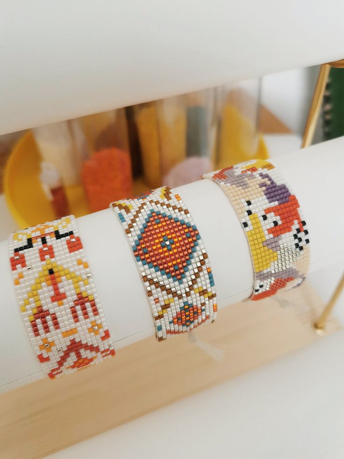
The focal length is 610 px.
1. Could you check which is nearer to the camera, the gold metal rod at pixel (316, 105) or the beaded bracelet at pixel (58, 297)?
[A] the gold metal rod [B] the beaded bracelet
B
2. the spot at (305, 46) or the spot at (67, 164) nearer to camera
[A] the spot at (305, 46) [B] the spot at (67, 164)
A
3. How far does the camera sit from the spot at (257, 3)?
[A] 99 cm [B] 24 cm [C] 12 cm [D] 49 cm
B
